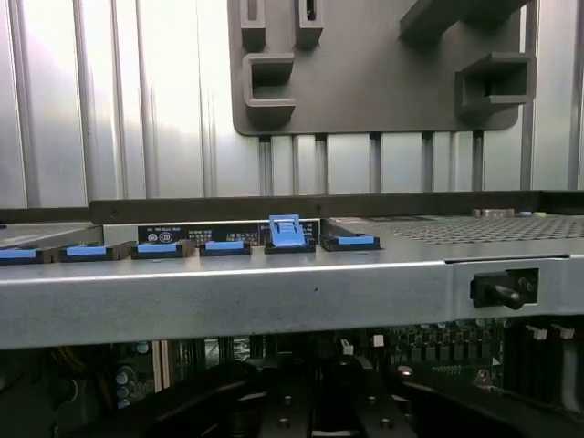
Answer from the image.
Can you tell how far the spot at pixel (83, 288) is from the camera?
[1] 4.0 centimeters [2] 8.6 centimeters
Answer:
2
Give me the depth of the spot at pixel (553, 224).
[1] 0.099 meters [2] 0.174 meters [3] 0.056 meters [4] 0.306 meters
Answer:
2
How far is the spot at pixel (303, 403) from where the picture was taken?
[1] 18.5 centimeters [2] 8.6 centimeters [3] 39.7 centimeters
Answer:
2
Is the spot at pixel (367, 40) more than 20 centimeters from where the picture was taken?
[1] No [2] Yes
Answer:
2
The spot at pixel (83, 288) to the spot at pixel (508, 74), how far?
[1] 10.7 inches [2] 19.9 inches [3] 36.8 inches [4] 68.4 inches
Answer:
1
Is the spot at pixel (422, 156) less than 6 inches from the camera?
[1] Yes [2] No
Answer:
2
